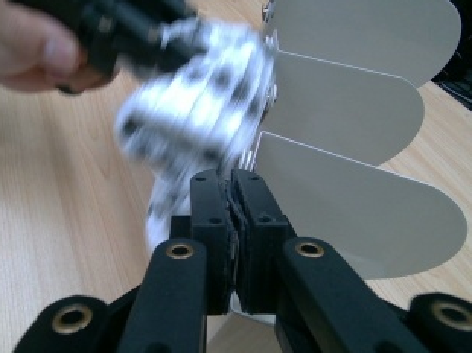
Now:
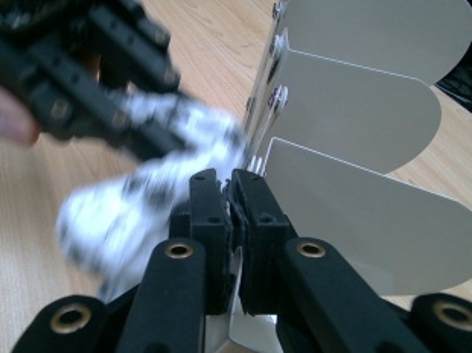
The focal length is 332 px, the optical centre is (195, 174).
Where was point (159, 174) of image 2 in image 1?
moved
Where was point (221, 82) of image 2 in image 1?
hidden
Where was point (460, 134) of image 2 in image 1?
[467, 140]
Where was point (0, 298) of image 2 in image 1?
[13, 293]
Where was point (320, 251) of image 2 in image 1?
on the gripper
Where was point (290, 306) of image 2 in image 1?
on the gripper
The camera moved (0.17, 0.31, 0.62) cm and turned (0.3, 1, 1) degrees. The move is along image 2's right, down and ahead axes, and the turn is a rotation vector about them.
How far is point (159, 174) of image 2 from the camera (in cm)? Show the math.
In image 1: it moved, so can't triangulate
Depth by eye ≈ 11.8 cm
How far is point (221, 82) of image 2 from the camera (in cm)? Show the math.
In image 1: hidden, so can't triangulate
Depth by eye ≈ 39.4 cm
